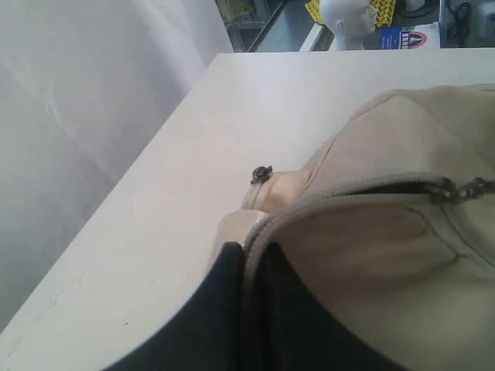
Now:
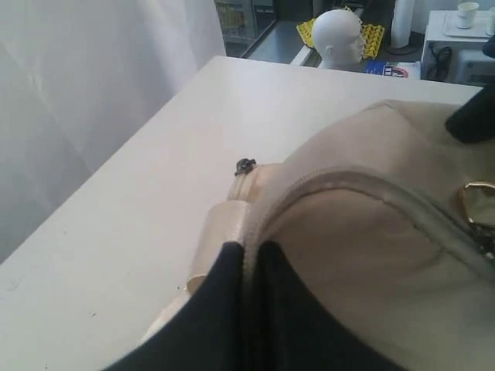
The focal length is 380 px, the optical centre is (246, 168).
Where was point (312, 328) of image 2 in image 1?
on the gripper
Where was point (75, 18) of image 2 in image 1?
[78, 38]
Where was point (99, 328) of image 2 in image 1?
[132, 336]
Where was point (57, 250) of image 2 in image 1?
[88, 264]
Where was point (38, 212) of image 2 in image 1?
[69, 227]
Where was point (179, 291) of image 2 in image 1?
hidden
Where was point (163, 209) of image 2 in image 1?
[182, 214]
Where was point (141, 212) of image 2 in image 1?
[162, 219]
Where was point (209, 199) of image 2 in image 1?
[225, 200]
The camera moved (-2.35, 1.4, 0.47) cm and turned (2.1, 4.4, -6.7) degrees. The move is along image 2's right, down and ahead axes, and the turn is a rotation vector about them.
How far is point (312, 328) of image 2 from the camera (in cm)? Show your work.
Match in image 1: it moves with the camera, so can't triangulate
Depth ≈ 7.2 cm
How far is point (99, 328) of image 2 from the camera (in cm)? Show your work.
Match in image 1: (132, 336)
Lens distortion: small
Corrected for the turn = (132, 336) rotated by (-2.1, -4.4, 6.7) degrees = (76, 341)
Shift in x = 76 - 99 = -23 px
Pixels from centre = 76 - 246 = -170 px
Depth = (focal length * move right - pixels from centre * move ahead) / shift = (380 * (-2.35) - (-170) * 0.47) / (-23) = (-893 - (-79.9)) / (-23) = -813.1 / (-23) = 35.4 cm
